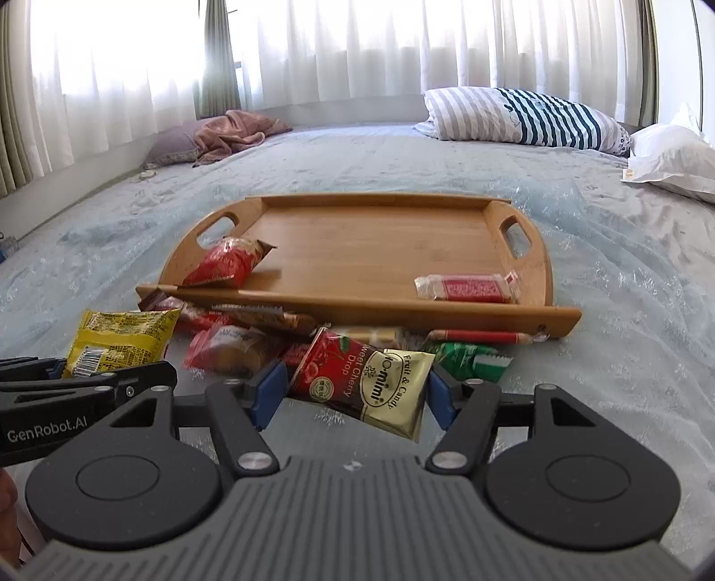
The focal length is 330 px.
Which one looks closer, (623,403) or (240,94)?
(623,403)

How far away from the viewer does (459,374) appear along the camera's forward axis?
17.5 cm

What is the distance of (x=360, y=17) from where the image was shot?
1.247m

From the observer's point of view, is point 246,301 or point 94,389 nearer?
point 94,389

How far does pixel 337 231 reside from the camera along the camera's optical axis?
37.9cm

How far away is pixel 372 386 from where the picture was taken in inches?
4.93

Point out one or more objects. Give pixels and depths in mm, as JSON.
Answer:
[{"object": "cherry candy bag", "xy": [362, 380], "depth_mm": 127}, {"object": "big bed", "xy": [581, 267], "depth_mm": 288}, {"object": "wooden tray", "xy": [371, 242], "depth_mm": 348}]

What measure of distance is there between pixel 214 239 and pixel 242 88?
158.1 cm

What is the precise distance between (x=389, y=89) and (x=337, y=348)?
64.82 inches

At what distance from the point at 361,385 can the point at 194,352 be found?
130 millimetres

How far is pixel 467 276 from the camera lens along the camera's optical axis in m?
0.267

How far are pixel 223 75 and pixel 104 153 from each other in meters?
0.776

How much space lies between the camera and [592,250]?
0.968 feet

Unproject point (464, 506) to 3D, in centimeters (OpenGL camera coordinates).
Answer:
(1.8, -3.6, -4.3)

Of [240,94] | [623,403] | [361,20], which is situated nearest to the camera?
[623,403]

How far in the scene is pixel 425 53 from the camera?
4.219 feet

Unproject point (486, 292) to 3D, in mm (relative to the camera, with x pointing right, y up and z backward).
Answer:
(104, -5, -247)

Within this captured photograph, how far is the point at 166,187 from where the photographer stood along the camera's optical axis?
0.750 metres
